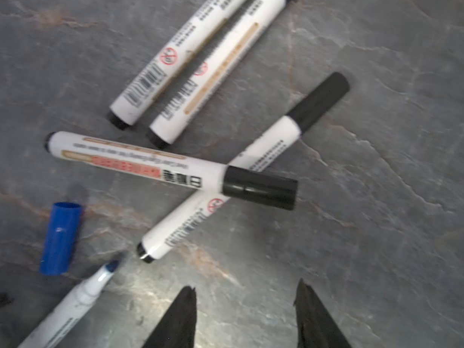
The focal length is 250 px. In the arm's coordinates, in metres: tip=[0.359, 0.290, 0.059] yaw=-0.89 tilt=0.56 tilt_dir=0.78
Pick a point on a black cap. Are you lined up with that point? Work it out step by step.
Black cap: pixel (262, 188)
Where the gripper would land: (248, 261)
Error right in the image ~ 0.007 m
Error up in the image ~ 0.038 m
Image right, in the arm's axes = (cos(yaw), sin(yaw)) = (cos(-0.89), sin(-0.89)) = (0.629, -0.777)
Image up, in the arm's axes = (-sin(yaw), cos(yaw)) = (0.777, 0.629)
Move = error right * image right + error up * image up = 0.007 * (0.629, -0.777) + 0.038 * (0.777, 0.629) = (0.034, 0.018) m
New position = tip + move = (0.359, 0.290) + (0.034, 0.018) = (0.393, 0.308) m
Length of the move = sqrt(0.034**2 + 0.018**2) = 0.038 m
Lined up (within 0.02 m)? 0.038 >= 0.02, so no
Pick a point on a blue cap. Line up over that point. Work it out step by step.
Blue cap: pixel (66, 212)
Where the gripper would land: (248, 261)
Error right in the image ~ -0.099 m
Error up in the image ~ 0.026 m
Image right, in the arm's axes = (cos(yaw), sin(yaw)) = (cos(-0.89), sin(-0.89)) = (0.629, -0.777)
Image up, in the arm's axes = (-sin(yaw), cos(yaw)) = (0.777, 0.629)
Move = error right * image right + error up * image up = -0.099 * (0.629, -0.777) + 0.026 * (0.777, 0.629) = (-0.042, 0.093) m
New position = tip + move = (0.359, 0.290) + (-0.042, 0.093) = (0.317, 0.383) m
Length of the move = sqrt((-0.042)**2 + 0.093**2) = 0.102 m
Lined up before moving (within 0.02 m)? 0.102 >= 0.02, so no
